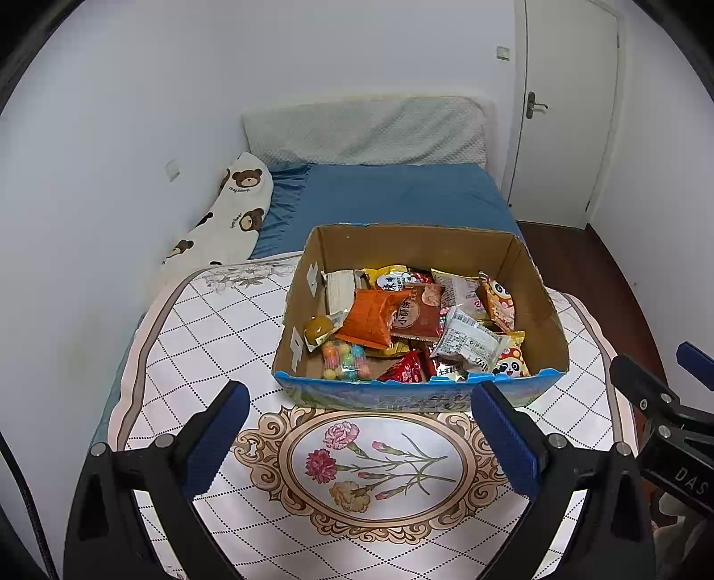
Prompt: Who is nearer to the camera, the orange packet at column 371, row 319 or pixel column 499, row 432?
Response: Pixel column 499, row 432 is closer to the camera.

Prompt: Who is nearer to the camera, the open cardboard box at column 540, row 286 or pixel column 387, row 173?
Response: The open cardboard box at column 540, row 286 is closer to the camera.

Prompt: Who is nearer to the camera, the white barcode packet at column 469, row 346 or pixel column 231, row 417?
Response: Pixel column 231, row 417 is closer to the camera.

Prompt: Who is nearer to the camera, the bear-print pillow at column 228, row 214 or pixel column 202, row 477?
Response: Pixel column 202, row 477 is closer to the camera.

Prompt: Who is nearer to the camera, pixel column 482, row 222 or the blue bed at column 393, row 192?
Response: Pixel column 482, row 222 is closer to the camera.

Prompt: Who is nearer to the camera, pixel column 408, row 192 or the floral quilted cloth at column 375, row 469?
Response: The floral quilted cloth at column 375, row 469 is closer to the camera.

